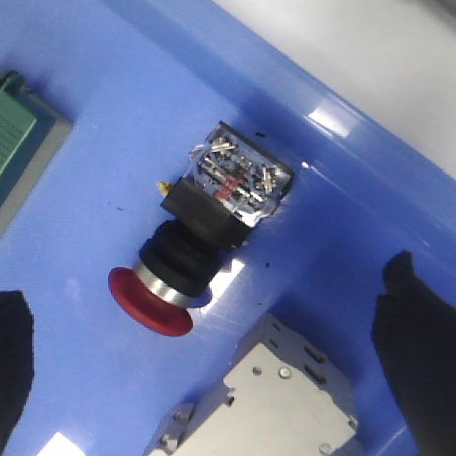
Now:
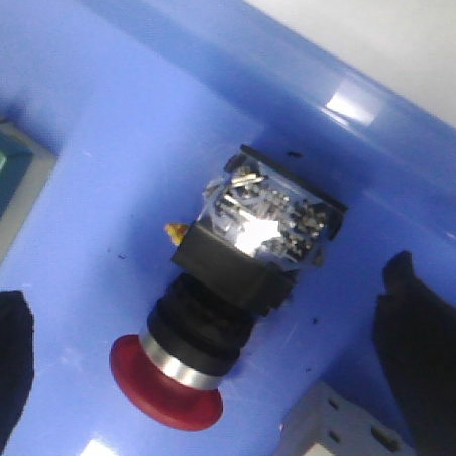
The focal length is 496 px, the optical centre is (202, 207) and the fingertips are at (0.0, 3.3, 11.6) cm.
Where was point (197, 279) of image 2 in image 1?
[179, 221]
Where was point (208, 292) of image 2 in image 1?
[187, 231]
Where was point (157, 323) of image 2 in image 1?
[147, 253]
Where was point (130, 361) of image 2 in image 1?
[124, 283]
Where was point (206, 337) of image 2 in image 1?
[184, 265]
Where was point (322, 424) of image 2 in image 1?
[266, 335]
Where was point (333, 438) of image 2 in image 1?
[273, 344]
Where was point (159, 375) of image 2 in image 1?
[147, 293]
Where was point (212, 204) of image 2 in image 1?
[195, 164]
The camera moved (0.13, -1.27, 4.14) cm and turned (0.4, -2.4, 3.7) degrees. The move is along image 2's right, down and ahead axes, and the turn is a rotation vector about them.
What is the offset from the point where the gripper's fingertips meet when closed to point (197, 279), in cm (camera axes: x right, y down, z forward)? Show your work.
Match in image 1: (179, 221)
Lens distortion: small
Without the rotation = (179, 221) rotated by (-0.4, 2.4, -3.7) degrees = (201, 225)
Shift in y = 225 - 279 = -54 px
Pixels from centre = 225 - 207 = 18 px
Depth = (focal length * move down - pixels from centre * move ahead) / shift = (496 * (-1.27) - 18 * 4.14) / (-54) = (-629.92 - 74.52) / (-54) = -704.44 / (-54) = 13.0 cm
Right of the camera = (x - centre x) * depth / focal length = (197 - 202) * 13.0 / 496 = -0.1 cm
Down from the camera = (y - centre y) * depth / focal length = (279 - 207) * 13.0 / 496 = 1.9 cm
Offset = (right, down, depth) - fingertips = (-0.1, 1.9, 13.0) - (0.0, 3.3, 11.6) = (-0.1, -1.4, 1.4) cm
Between the fingers? no
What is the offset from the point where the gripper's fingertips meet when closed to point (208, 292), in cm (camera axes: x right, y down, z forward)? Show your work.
Match in image 1: (187, 231)
Lens distortion: small
Without the rotation = (187, 231) rotated by (-0.4, 2.4, -3.7) degrees = (209, 235)
Shift in y = 235 - 292 = -57 px
Pixels from centre = 235 - 207 = 28 px
Depth = (focal length * move down - pixels from centre * move ahead) / shift = (496 * (-1.27) - 28 * 4.14) / (-57) = (-629.92 - 115.92) / (-57) = -745.84 / (-57) = 13.1 cm
Right of the camera = (x - centre x) * depth / focal length = (208 - 202) * 13.1 / 496 = 0.2 cm
Down from the camera = (y - centre y) * depth / focal length = (292 - 207) * 13.1 / 496 = 2.2 cm
Offset = (right, down, depth) - fingertips = (0.2, 2.2, 13.1) - (0.0, 3.3, 11.6) = (0.2, -1.1, 1.5) cm
Between the fingers? no
